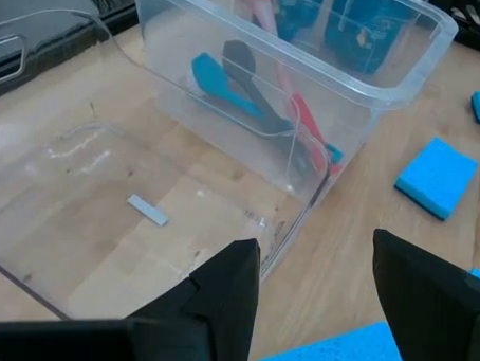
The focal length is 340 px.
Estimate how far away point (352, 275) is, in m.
0.291
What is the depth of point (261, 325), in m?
0.249
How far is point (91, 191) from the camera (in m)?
0.289
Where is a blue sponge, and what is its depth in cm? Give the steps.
Location: (434, 179)
Edges: (413, 160), (462, 193)
Span in the image = sqrt((462 - 413)^2 + (193 - 160)^2) = 59 px
Actual span ≈ 6.1 cm
Distance from the camera = focal length * actual span / span in the image = 340 * 6.1 / 59 = 35.2 cm
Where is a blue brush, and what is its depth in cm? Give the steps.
Location: (210, 77)
Edges: (193, 60), (245, 111)
Span in the image = sqrt((245 - 193)^2 + (111 - 60)^2) = 73 px
Actual span ≈ 5.8 cm
Distance from the camera = focal length * actual span / span in the image = 340 * 5.8 / 73 = 27.0 cm
